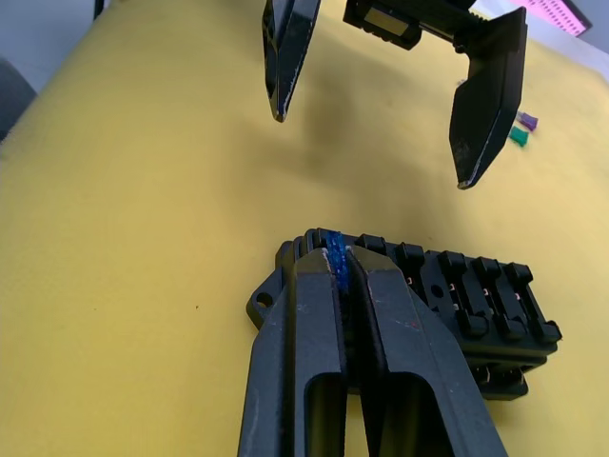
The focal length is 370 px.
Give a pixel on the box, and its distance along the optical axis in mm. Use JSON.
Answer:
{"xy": [447, 287], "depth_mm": 137}

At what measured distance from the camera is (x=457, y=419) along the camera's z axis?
0.179 ft

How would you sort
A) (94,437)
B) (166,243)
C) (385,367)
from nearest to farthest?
1. (385,367)
2. (94,437)
3. (166,243)

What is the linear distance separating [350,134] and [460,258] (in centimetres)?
9.1

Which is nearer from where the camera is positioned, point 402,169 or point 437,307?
point 437,307

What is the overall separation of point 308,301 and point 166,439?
0.06 meters

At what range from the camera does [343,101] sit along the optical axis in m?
0.21

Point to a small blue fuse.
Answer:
(333, 249)

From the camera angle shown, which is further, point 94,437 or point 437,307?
point 437,307

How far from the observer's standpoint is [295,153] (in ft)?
0.57

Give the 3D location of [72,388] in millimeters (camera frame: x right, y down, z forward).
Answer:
(-61, 43, 95)

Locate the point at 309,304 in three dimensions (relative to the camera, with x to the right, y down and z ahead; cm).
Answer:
(0.1, 1.5, 7.0)

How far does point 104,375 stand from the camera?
99 millimetres

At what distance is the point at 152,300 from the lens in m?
0.11

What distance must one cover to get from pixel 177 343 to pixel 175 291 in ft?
0.05

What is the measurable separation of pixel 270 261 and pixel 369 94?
0.14 metres

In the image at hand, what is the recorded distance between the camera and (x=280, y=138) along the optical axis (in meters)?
0.17

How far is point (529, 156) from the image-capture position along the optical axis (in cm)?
27.5

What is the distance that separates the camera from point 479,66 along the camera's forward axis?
0.509ft
